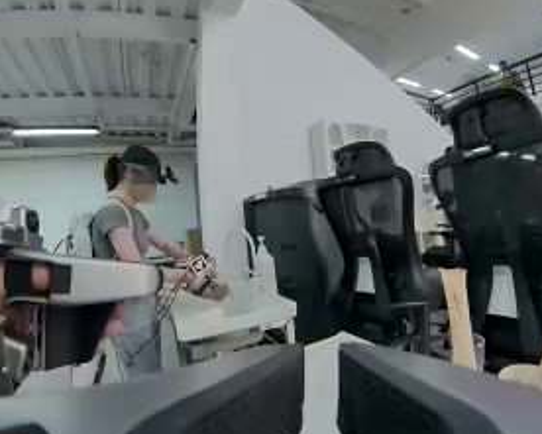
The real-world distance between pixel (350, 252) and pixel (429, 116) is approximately 3.78 metres.
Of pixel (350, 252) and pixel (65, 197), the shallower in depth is pixel (350, 252).
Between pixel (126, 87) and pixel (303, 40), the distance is 2.21 metres.
